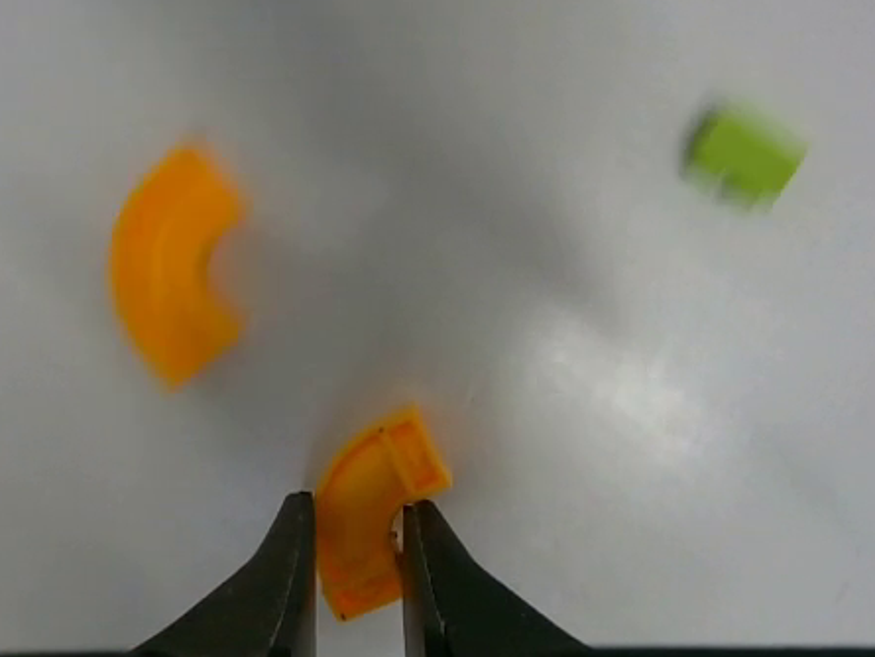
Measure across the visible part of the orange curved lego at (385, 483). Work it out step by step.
Real size ≈ 4.3 cm
Opposite edges: (330, 606), (418, 410)
Size in pixels = √((418 − 330)² + (606 − 410)²) = 215 px
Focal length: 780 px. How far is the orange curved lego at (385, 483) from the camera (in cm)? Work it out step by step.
Depth = focal length × real size ÷ size in pixels = 780 × 4.3 ÷ 215 = 15.6 cm
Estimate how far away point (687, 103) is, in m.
0.13
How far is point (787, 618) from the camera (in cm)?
15.9
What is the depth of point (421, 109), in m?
0.14
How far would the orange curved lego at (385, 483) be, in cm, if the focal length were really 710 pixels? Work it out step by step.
Depth = focal length × real size ÷ size in pixels = 710 × 4.3 ÷ 215 = 14.2 cm
